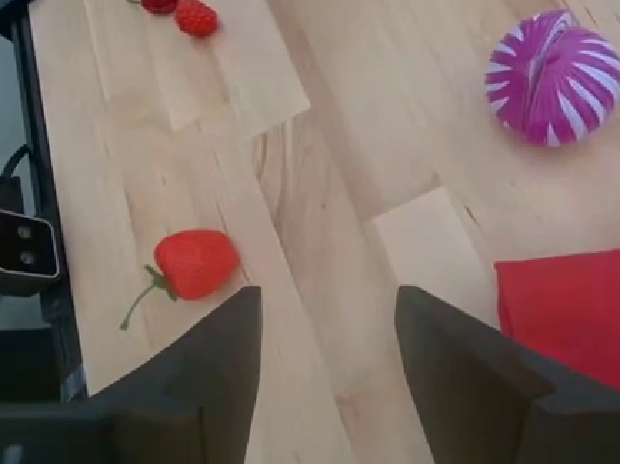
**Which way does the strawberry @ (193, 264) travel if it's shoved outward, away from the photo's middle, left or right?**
left

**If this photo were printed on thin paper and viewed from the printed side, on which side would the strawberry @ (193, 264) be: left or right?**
left

